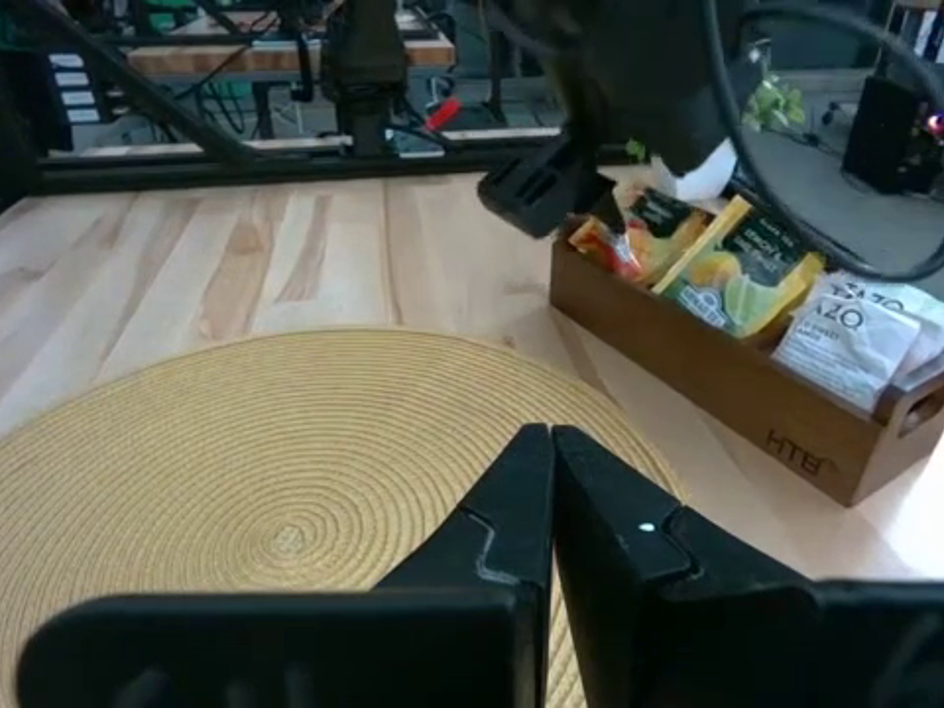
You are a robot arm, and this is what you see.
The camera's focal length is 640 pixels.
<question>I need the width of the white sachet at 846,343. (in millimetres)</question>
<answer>49 millimetres</answer>
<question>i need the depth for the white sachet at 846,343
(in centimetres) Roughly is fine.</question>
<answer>29 centimetres</answer>
